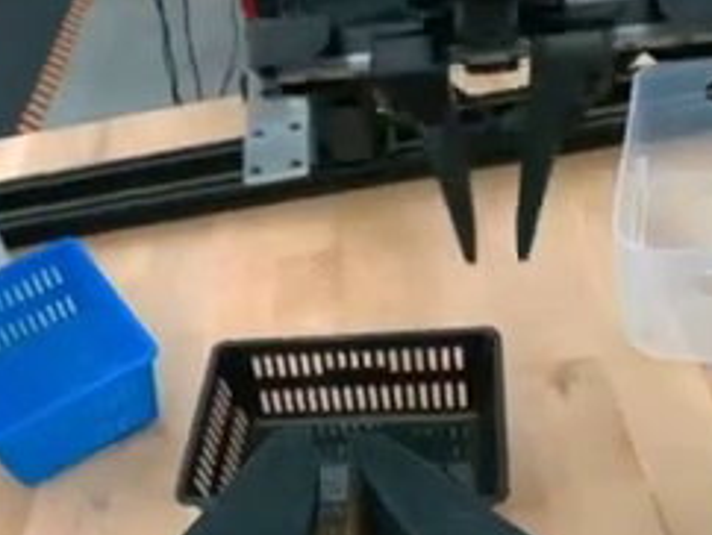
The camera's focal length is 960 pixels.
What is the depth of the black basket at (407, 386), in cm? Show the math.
Actual size: about 8.9 cm
Edge pixels: (334, 339), (344, 506)
Size in the image = sqrt((344 - 334)^2 + (506 - 339)^2) = 167 px
Distance = focal length * actual size / size in the image = 960 * 8.9 / 167 = 51.2 cm
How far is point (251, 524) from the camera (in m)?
0.081
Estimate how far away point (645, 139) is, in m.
0.615
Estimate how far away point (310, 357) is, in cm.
51.9
